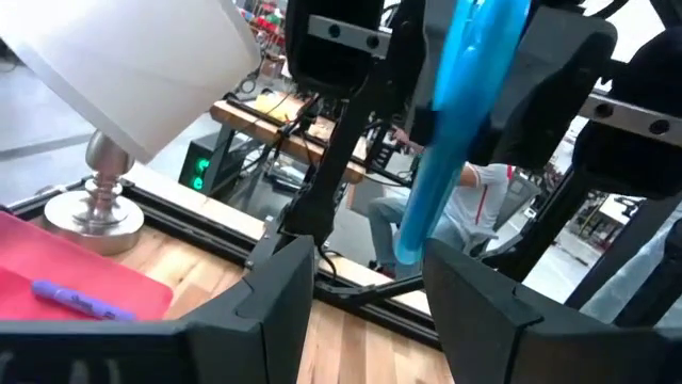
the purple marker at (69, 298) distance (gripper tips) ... 17.6 inches.
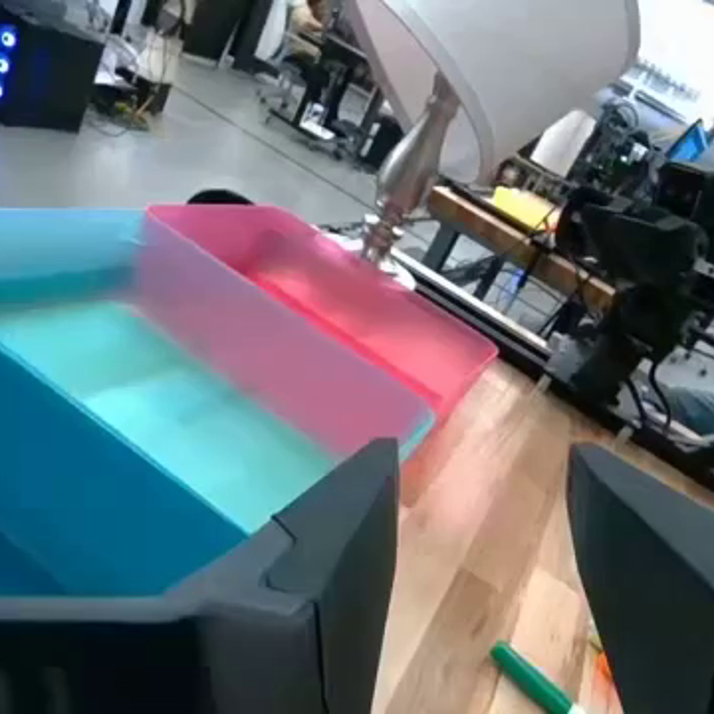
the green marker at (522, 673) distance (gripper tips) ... 10.1 inches.
